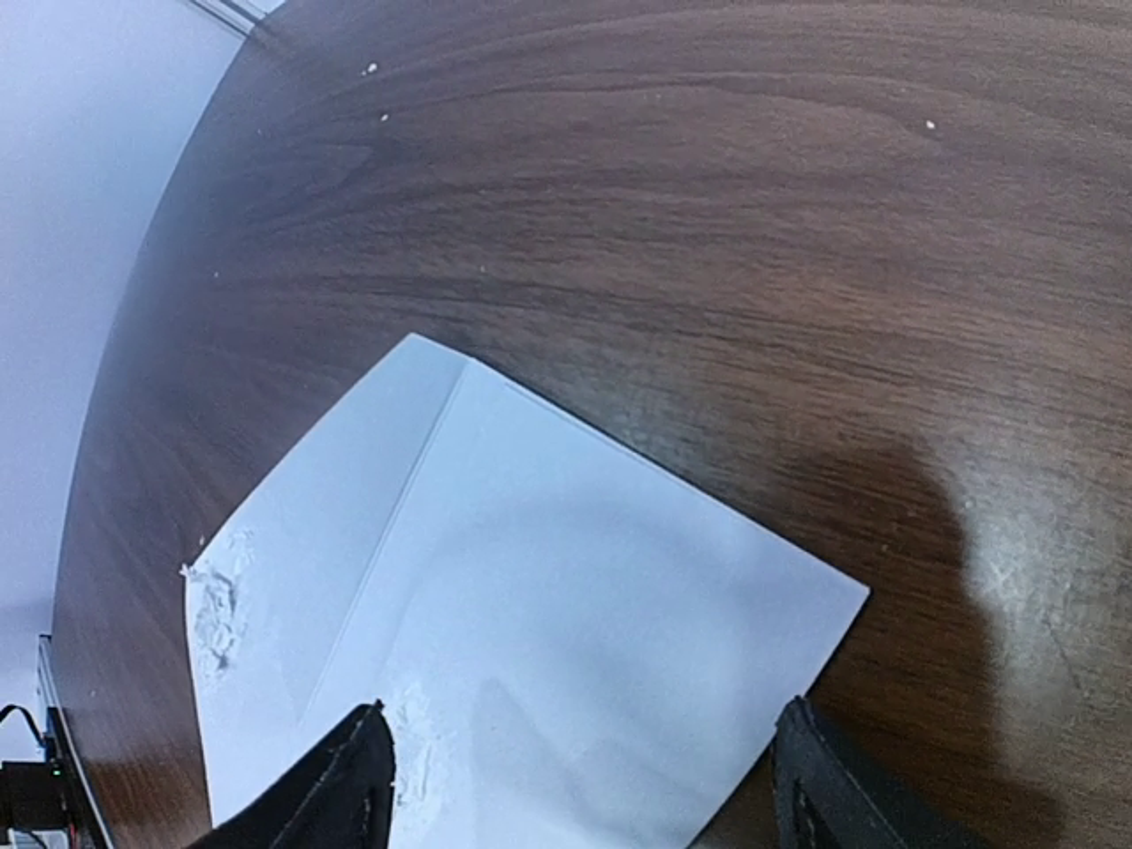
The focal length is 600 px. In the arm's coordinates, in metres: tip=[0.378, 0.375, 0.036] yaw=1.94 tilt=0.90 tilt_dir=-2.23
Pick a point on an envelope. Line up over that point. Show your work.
Envelope: pixel (584, 641)
Going straight down, the gripper lands at: (642, 722)
Error right in the picture ≈ -0.012 m
Error up in the picture ≈ 0.018 m
Picture right, in the arm's axes = (cos(yaw), sin(yaw)) = (cos(1.94), sin(1.94)) = (-0.361, 0.933)
Picture up, in the arm's axes = (-sin(yaw), cos(yaw)) = (-0.933, -0.361)
Move = error right · picture right + error up · picture up = -0.012 · (-0.361, 0.933) + 0.018 · (-0.933, -0.361) = (-0.012, -0.018) m
New position = tip + move = (0.378, 0.375) + (-0.012, -0.018) = (0.366, 0.357) m
Distance to move = √((-0.012)² + (-0.018)²) = 0.022 m
Lined up before moving (within 0.02 m)? 0.022 ≥ 0.02, so no
